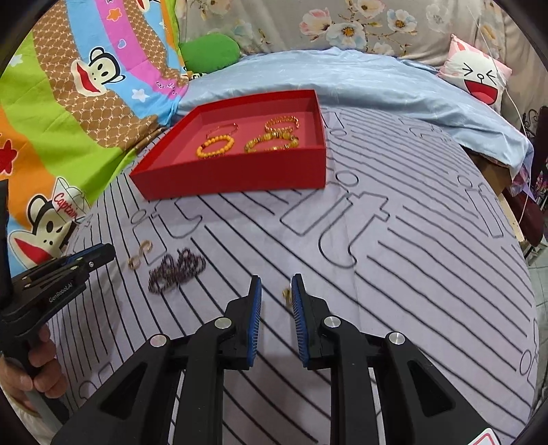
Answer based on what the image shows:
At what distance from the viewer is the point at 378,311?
0.434 ft

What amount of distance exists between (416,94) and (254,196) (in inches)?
19.97

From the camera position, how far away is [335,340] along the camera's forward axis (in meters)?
0.07

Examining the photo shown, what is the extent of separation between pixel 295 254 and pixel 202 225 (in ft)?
0.34

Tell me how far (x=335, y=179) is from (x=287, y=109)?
9.04 inches

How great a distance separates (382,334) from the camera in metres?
0.12

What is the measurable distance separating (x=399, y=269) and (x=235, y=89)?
0.54 metres

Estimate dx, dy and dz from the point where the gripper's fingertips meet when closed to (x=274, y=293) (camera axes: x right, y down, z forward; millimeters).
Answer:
(-1, 12, 28)

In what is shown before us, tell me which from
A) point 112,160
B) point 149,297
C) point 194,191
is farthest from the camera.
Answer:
point 112,160

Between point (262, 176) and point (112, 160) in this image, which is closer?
point (262, 176)

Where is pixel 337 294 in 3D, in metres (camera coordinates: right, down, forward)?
(0.046, 0.048, 0.148)

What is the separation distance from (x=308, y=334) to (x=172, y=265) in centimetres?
15.5

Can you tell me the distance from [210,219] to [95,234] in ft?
0.69

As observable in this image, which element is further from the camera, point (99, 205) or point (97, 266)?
point (99, 205)

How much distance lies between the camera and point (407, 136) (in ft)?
0.90

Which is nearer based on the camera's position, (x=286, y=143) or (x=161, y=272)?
(x=161, y=272)

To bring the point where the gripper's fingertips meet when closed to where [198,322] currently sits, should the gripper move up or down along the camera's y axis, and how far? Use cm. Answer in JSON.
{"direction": "down", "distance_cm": 3.6}

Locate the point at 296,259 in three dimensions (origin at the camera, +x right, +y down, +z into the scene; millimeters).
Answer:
(17, 24, 172)

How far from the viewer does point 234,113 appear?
0.38m

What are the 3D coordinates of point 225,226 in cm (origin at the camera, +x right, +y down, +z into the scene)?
(-4.9, -0.4, 20.6)

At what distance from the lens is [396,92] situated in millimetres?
375

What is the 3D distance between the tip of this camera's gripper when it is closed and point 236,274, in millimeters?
55

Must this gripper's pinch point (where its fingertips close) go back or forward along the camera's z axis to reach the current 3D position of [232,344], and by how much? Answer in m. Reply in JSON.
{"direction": "back", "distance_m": 0.059}

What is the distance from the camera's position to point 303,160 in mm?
191

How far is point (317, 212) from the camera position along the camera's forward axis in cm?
19.9

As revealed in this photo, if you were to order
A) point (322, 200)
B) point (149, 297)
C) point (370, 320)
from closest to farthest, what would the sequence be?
1. point (370, 320)
2. point (149, 297)
3. point (322, 200)

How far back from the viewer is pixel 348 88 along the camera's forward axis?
398mm
